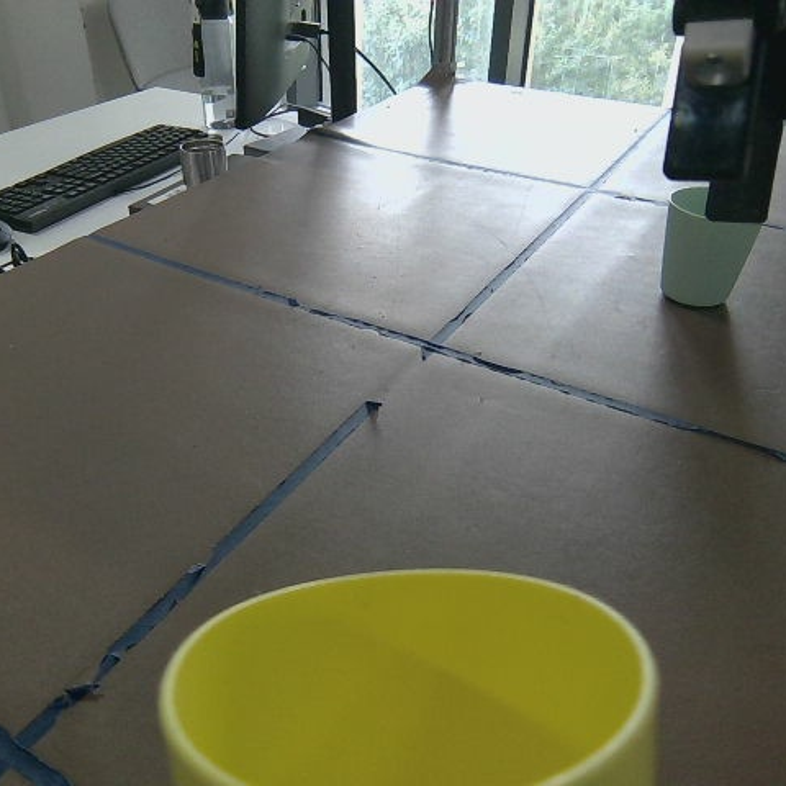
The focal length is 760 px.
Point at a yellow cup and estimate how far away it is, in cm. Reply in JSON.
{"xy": [400, 678], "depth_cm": 15.8}
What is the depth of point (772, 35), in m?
0.286
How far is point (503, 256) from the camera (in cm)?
73.9
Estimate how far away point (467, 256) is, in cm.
73.9
